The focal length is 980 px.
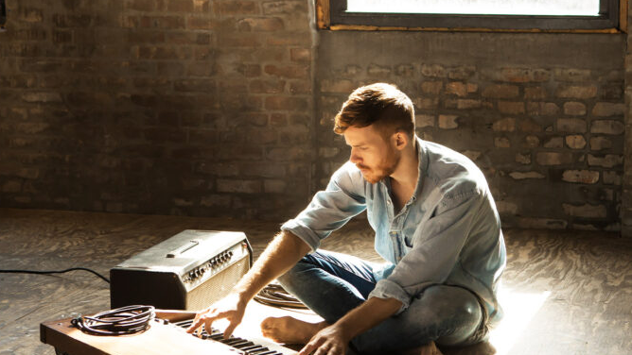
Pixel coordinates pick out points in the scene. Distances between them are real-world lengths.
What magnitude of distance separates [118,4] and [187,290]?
102 inches

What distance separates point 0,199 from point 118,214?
79 cm

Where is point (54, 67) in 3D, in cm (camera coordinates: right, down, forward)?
(-150, -63, 572)

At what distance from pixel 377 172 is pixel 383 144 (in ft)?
0.28

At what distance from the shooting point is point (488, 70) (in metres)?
5.16

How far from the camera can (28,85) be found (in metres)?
5.80

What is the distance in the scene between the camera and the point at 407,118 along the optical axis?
2988 millimetres

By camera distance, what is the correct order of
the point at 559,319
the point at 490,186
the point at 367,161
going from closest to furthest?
the point at 367,161
the point at 559,319
the point at 490,186

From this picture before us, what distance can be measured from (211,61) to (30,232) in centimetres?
134

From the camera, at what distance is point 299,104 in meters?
5.39

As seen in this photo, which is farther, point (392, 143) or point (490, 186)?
point (490, 186)

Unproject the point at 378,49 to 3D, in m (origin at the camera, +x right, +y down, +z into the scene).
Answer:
(0.34, -0.70, 5.31)

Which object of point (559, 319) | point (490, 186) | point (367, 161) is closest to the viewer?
point (367, 161)

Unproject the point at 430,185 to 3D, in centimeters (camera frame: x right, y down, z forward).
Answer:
(36, 3, 307)

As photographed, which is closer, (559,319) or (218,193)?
(559,319)

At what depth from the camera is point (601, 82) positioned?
5.01 metres

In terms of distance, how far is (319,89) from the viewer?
545 cm

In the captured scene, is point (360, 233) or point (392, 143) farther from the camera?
point (360, 233)

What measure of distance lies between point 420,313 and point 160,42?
304cm

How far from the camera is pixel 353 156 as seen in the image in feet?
9.71

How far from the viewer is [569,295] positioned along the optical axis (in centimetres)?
397

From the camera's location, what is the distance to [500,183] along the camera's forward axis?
5221 millimetres

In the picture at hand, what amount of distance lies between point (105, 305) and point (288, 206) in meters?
1.74
